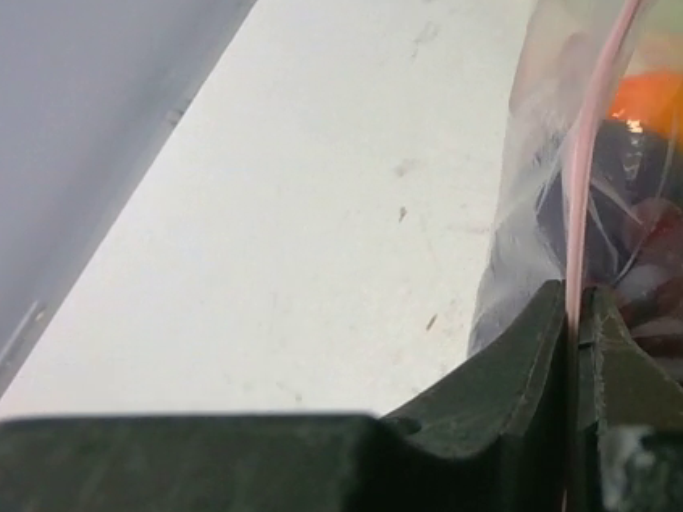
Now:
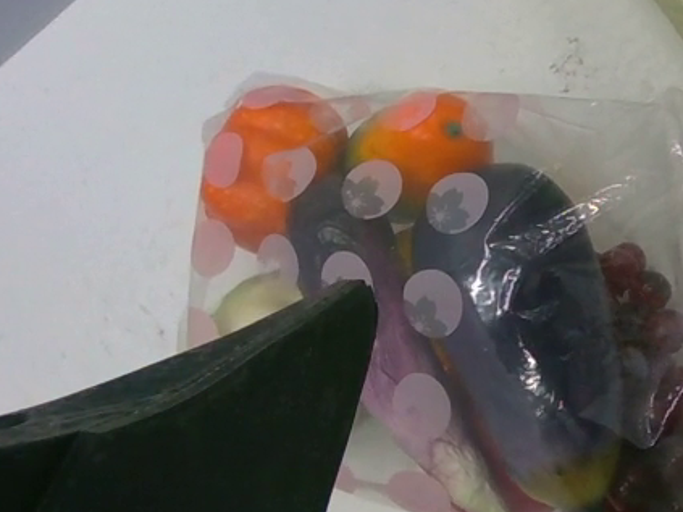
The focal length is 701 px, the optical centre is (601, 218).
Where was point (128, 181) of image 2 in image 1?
[236, 291]
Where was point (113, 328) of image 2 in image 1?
[260, 406]
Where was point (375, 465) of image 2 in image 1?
hidden
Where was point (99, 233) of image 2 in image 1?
[225, 338]
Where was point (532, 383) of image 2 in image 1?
hidden
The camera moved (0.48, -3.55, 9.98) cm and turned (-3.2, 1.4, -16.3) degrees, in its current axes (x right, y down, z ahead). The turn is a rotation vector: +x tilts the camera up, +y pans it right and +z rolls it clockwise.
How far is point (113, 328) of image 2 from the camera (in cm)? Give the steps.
Same point in image 1: (260, 406)
Lens distortion: too large to triangulate
Depth ≈ 43.9 cm
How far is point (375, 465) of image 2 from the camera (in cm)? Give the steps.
Same point in image 1: hidden, so can't triangulate
Depth ≈ 27.5 cm
